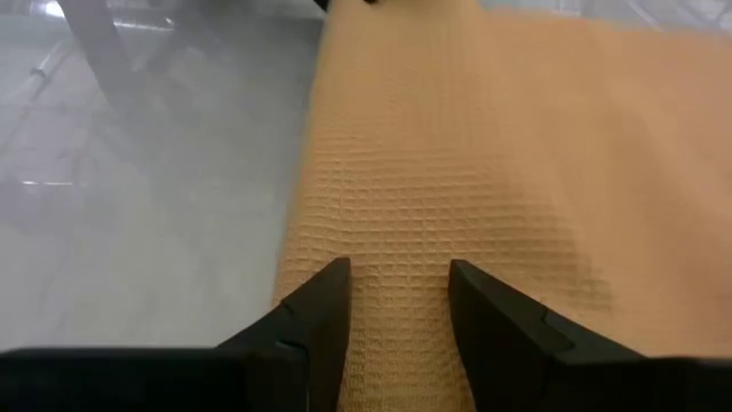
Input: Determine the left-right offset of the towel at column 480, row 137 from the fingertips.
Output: right by 1.4 inches
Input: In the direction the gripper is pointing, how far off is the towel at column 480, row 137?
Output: about 2.2 inches
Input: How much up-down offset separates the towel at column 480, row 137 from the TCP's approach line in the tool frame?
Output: up by 1.2 inches
